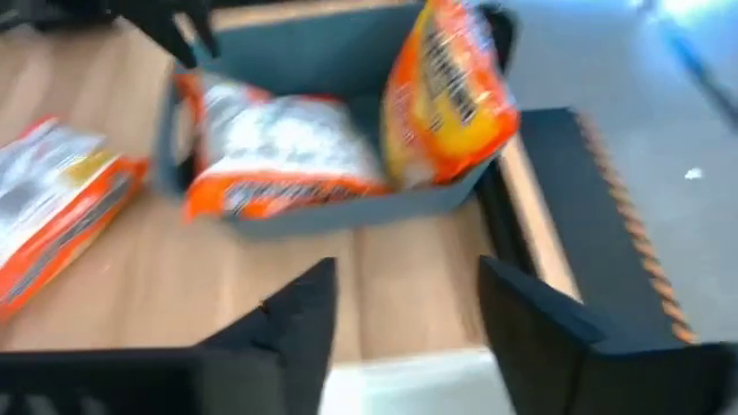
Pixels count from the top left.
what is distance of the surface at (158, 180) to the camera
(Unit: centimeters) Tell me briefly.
About 19.7 cm from the camera.
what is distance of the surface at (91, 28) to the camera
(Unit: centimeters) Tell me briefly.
About 39.9 cm from the camera.
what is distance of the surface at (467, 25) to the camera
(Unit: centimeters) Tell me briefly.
About 21.2 cm from the camera.
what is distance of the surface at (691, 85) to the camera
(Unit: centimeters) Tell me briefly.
About 147.7 cm from the camera.
